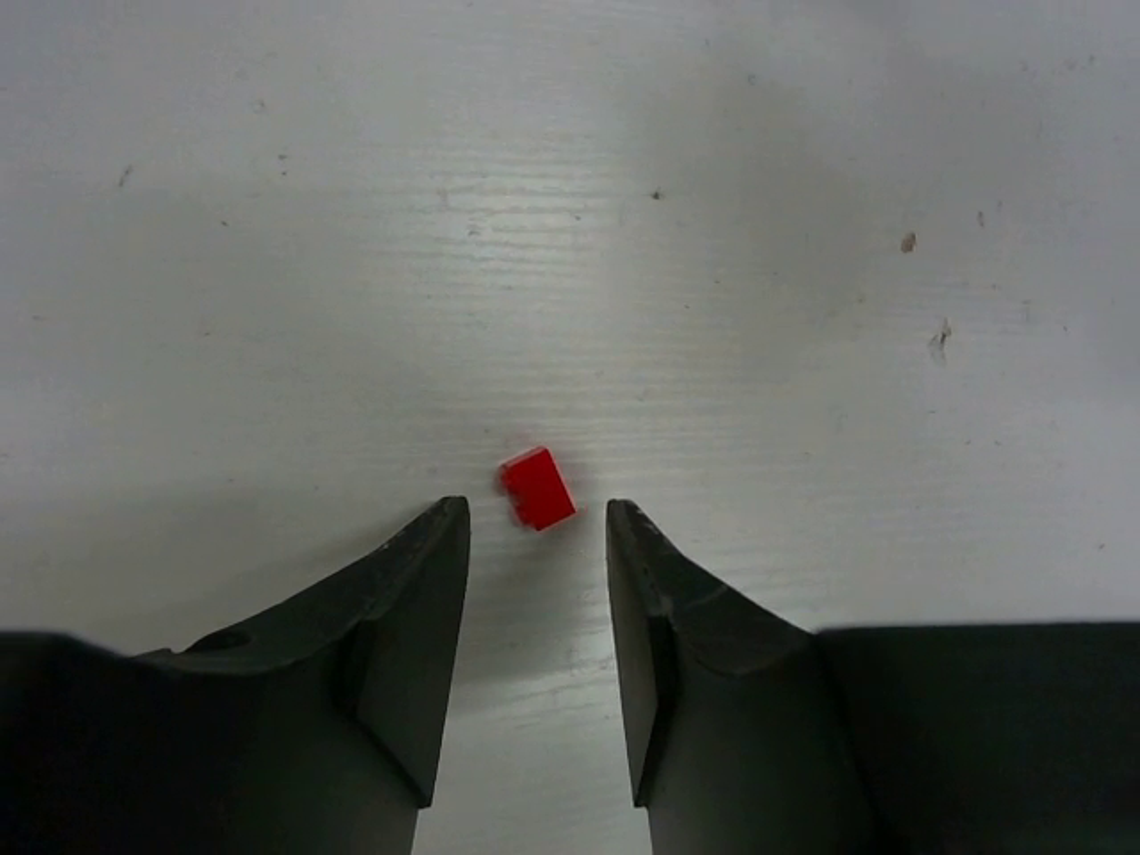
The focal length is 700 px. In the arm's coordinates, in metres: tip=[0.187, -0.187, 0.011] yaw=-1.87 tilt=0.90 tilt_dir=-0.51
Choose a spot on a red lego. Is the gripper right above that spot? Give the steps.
Red lego: at (531, 481)
Spot straight below the gripper: (543, 511)
Offset right in the picture ≈ -0.003 m
Offset up in the picture ≈ 0.006 m
Picture right, in the arm's axes = (cos(yaw), sin(yaw)) = (cos(-1.87), sin(-1.87)) = (-0.295, -0.956)
Picture up, in the arm's axes = (-sin(yaw), cos(yaw)) = (0.956, -0.295)
Move = offset right × picture right + offset up × picture up = -0.003 × (-0.295, -0.956) + 0.006 × (0.956, -0.295) = (0.007, 0.001) m
Goal = tip + move = (0.187, -0.187) + (0.007, 0.001) = (0.194, -0.186) m
Length of the move = √(0.007² + 0.001²) = 0.007 m
Lined up (within 0.02 m)? 0.007 < 0.02, so yes
